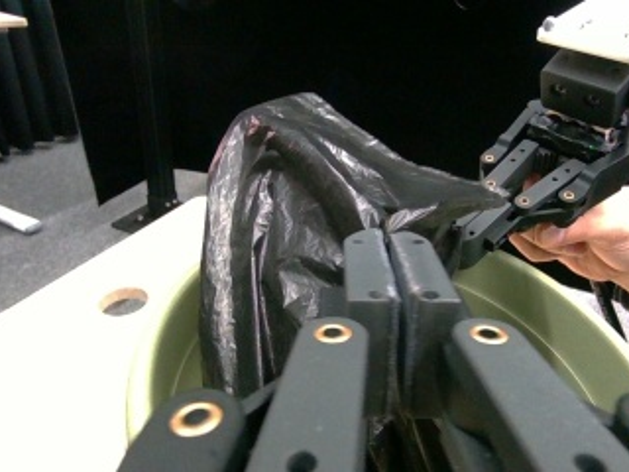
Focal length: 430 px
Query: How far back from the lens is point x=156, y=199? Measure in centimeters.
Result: 176.9
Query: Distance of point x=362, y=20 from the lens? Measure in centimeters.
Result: 118.1
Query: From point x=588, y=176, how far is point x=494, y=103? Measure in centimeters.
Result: 102.4
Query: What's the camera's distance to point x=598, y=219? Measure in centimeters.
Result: 23.9
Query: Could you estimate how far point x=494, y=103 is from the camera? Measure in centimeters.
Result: 111.5
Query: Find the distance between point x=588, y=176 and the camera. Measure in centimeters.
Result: 20.8
